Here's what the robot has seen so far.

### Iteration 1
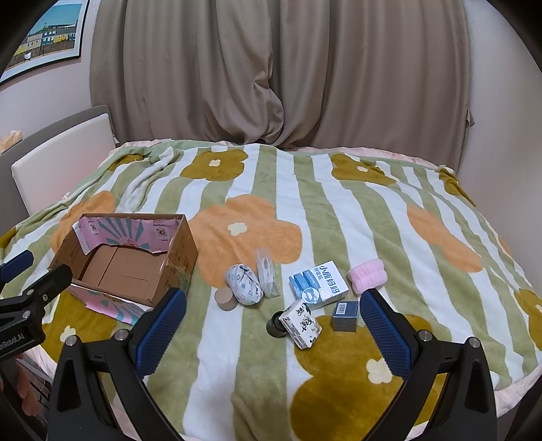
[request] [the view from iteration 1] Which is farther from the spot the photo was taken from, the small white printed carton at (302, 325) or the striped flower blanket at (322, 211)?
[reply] The striped flower blanket

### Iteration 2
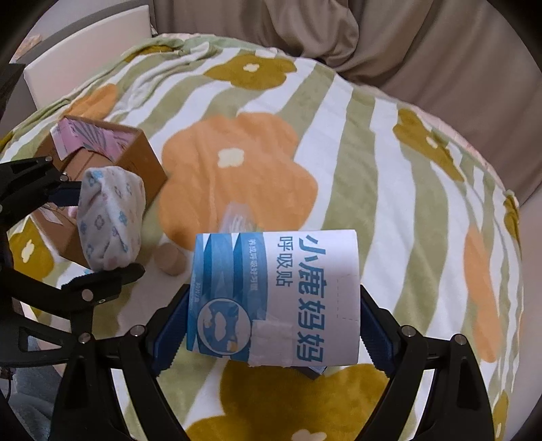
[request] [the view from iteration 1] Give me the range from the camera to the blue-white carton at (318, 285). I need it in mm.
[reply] ~326 mm
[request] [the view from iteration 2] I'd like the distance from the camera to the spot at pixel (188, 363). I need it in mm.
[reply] ~176 mm
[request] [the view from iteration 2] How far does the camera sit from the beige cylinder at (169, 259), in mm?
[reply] ~213 mm
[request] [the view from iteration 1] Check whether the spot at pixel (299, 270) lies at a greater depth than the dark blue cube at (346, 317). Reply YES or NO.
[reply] YES
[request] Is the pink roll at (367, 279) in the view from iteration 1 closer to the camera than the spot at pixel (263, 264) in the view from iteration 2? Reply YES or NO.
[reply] NO
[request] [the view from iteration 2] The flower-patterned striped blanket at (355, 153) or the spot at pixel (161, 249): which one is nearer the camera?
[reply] The spot at pixel (161, 249)
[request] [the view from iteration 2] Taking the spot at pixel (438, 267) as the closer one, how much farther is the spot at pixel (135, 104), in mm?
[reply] ~164 mm
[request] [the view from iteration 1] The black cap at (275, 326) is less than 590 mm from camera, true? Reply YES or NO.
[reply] YES
